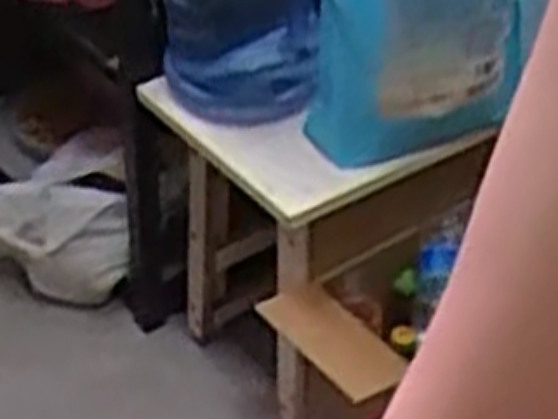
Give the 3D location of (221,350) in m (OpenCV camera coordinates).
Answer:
(-0.084, 0.204, 1.956)

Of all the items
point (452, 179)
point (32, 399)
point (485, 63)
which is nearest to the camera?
point (485, 63)

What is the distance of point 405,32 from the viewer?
4.941ft

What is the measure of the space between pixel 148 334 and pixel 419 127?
0.60m

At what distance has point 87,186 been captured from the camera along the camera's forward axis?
197.4 cm

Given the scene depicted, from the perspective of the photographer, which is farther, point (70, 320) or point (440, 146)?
point (70, 320)

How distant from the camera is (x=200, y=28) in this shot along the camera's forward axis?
1556 mm

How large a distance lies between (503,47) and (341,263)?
0.33 meters

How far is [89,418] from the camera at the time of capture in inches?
74.06

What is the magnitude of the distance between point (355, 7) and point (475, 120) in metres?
0.22

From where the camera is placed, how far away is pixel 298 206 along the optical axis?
1558mm

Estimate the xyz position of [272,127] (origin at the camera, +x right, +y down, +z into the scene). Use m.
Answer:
(-0.008, -0.097, 1.590)

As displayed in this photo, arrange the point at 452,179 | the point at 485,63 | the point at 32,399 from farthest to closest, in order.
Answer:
the point at 32,399
the point at 452,179
the point at 485,63

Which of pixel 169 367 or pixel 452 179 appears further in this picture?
pixel 169 367

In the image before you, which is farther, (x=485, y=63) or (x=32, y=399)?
(x=32, y=399)

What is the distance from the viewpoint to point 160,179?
1858mm

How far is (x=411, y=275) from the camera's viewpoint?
1.71 metres

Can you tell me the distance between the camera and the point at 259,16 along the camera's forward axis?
1534 mm

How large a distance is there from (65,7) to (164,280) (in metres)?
0.44

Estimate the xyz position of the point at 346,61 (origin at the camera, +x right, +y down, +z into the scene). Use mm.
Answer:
(76, -166, 1517)

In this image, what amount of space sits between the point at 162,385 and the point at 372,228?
0.44 meters

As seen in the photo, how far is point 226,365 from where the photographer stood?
1947mm

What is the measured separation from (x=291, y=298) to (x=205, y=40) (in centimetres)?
33.5
